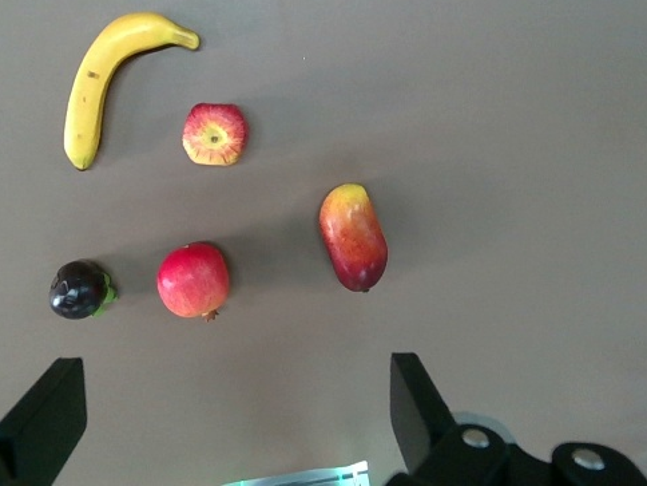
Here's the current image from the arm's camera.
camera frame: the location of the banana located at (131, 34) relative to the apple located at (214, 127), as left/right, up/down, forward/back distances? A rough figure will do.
Left: 3 inches / up: 4 inches / forward: 0 inches.
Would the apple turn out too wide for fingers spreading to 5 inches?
No.
